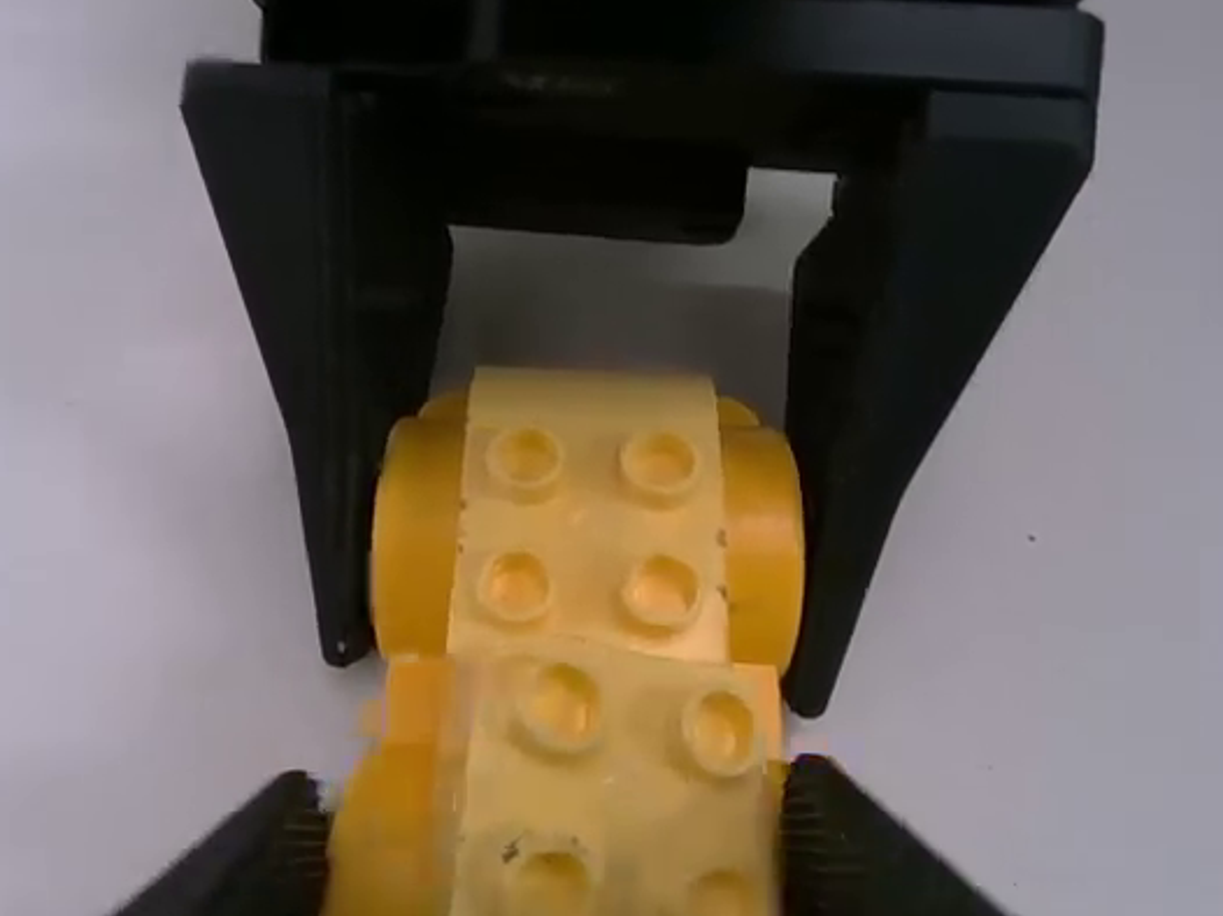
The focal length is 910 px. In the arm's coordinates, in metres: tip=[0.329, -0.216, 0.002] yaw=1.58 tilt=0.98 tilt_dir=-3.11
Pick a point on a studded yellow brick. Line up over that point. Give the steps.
Studded yellow brick: at (589, 852)
Where the gripper would land: (554, 814)
Gap right in the image: about 0.004 m
Gap up in the image: about -0.005 m
Image right, in the arm's axes = (cos(yaw), sin(yaw)) = (cos(1.58), sin(1.58)) = (-0.009, 1.000)
Image up, in the arm's axes = (-sin(yaw), cos(yaw)) = (-1.000, -0.009)
Move = gap right * image right + gap up * image up = 0.004 * (-0.009, 1.000) + (-0.005) * (-1.000, -0.009) = (0.005, 0.004) m
New position = tip + move = (0.329, -0.216) + (0.005, 0.004) = (0.334, -0.212) m
Distance to move = sqrt(0.005^2 + 0.004^2) = 0.006 m
Lined up before moving (within 0.02 m)? 0.006 < 0.02, so yes
